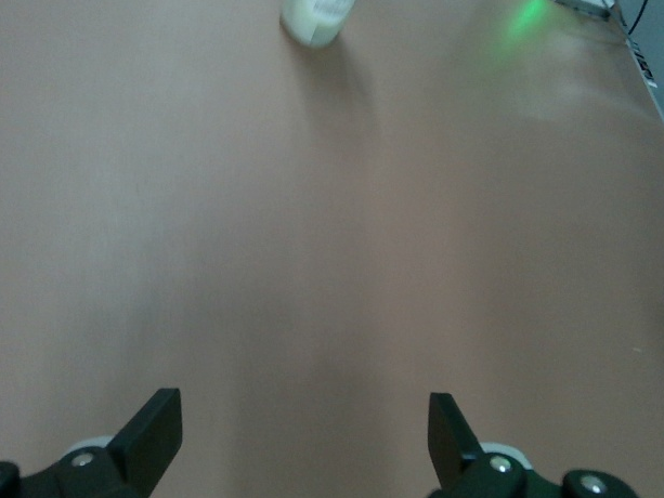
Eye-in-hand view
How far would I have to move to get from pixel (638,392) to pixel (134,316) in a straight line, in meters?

Looks like 0.490 m.

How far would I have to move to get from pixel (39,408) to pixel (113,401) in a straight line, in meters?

Looks like 0.039 m.

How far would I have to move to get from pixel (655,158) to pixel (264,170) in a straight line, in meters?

Looks like 0.634 m.

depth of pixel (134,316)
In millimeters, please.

The depth is 286 mm.

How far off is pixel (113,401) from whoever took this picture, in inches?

Roughly 10.3 in.

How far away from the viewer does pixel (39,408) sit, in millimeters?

It's 246 mm away.

